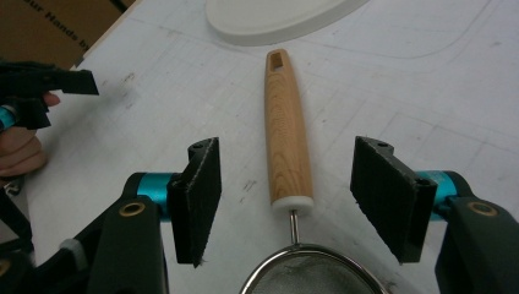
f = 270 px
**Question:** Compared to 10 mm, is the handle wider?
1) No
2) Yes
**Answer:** 2)

